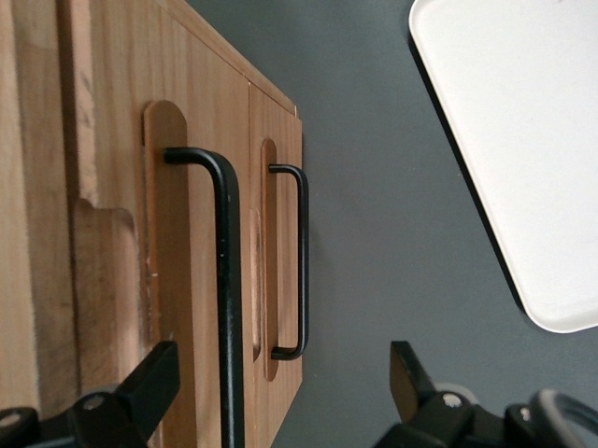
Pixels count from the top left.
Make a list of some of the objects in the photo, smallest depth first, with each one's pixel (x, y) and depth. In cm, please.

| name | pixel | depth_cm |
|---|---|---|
| wooden cabinet | [78, 79] | 12.4 |
| white tray | [515, 82] | 36.5 |

